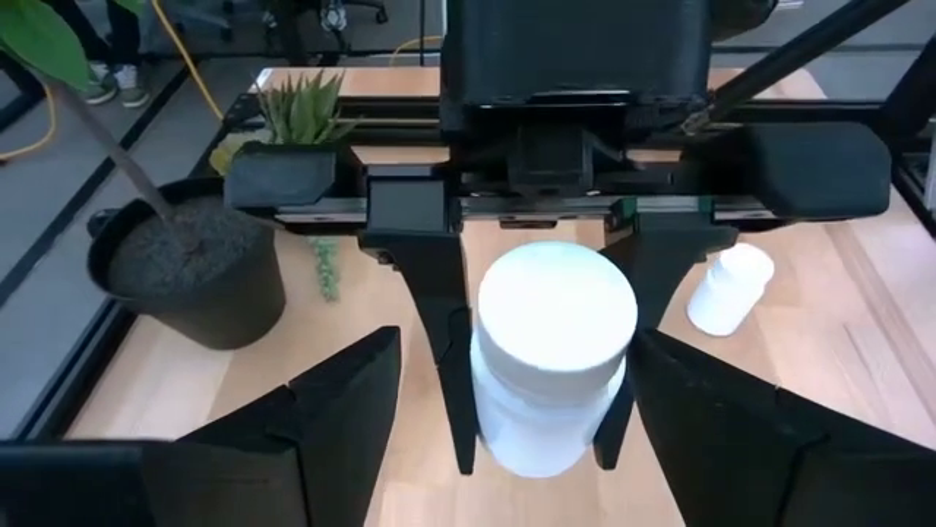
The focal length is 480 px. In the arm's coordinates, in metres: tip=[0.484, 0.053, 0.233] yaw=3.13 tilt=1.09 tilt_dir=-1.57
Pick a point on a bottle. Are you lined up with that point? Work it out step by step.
Bottle: pixel (557, 302)
Where the gripper would land if it went straight down: (516, 351)
Offset right in the image ≈ 0.009 m
Offset up in the image ≈ 0.002 m
Image right, in the arm's axes = (cos(yaw), sin(yaw)) = (cos(3.13), sin(3.13)) = (-1.000, 0.012)
Image up, in the arm's axes = (-sin(yaw), cos(yaw)) = (-0.012, -1.000)
Move = offset right * image right + offset up * image up = 0.009 * (-1.000, 0.012) + 0.002 * (-0.012, -1.000) = (-0.009, -0.002) m
Target = tip + move = (0.484, 0.053) + (-0.009, -0.002) = (0.475, 0.051) m
Distance to move = sqrt((-0.009)^2 + (-0.002)^2) = 0.009 m
Lined up (within 0.02 m)? 0.009 < 0.02, so yes
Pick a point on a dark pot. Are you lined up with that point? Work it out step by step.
Dark pot: pixel (225, 312)
Where the gripper would land if it went straight down: (516, 351)
Offset right in the image ≈ -0.187 m
Offset up in the image ≈ 0.139 m
Image right, in the arm's axes = (cos(yaw), sin(yaw)) = (cos(3.13), sin(3.13)) = (-1.000, 0.012)
Image up, in the arm's axes = (-sin(yaw), cos(yaw)) = (-0.012, -1.000)
Move = offset right * image right + offset up * image up = -0.187 * (-1.000, 0.012) + 0.139 * (-0.012, -1.000) = (0.185, -0.141) m
Target = tip + move = (0.484, 0.053) + (0.185, -0.141) = (0.669, -0.088) m
Distance to move = sqrt(0.185^2 + (-0.141)^2) = 0.233 m
Lined up (within 0.02 m)? 0.233 >= 0.02, so no
